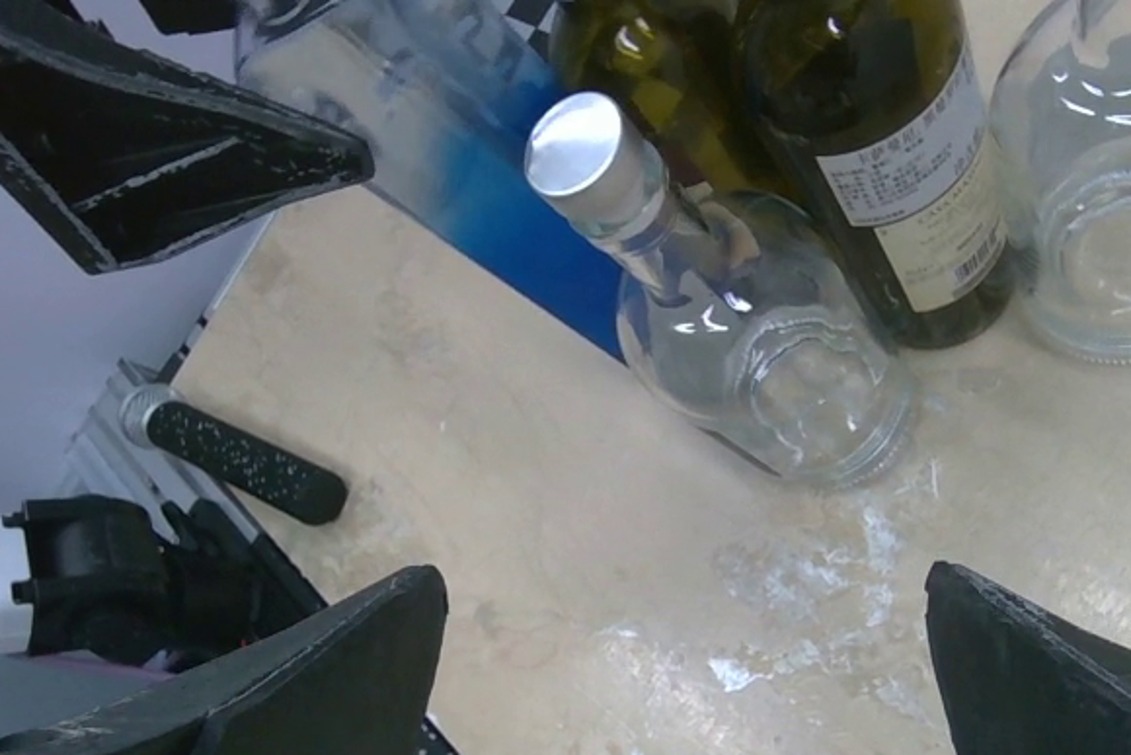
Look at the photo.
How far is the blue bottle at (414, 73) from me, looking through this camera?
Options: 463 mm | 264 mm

264 mm

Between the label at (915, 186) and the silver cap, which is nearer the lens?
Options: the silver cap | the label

the silver cap

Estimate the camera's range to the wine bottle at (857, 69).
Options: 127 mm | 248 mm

248 mm

